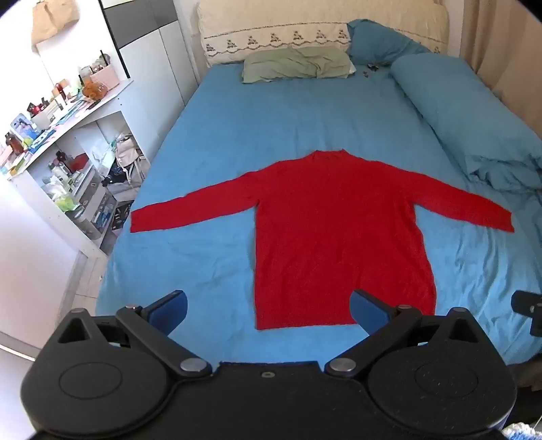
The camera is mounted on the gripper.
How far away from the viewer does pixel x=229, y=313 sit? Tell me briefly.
The camera is separated from pixel x=229, y=313 by 54.5 cm.
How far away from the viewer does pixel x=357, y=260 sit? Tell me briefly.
The camera is separated from pixel x=357, y=260 by 57.7 cm.
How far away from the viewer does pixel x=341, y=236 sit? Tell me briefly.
The camera is separated from pixel x=341, y=236 by 61.9 cm.
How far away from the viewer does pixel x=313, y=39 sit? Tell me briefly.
The camera is separated from pixel x=313, y=39 by 128.4 cm.
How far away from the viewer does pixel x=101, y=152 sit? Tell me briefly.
The camera is separated from pixel x=101, y=152 by 111.1 cm.
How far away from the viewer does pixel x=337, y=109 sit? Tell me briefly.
The camera is separated from pixel x=337, y=109 by 98.8 cm.
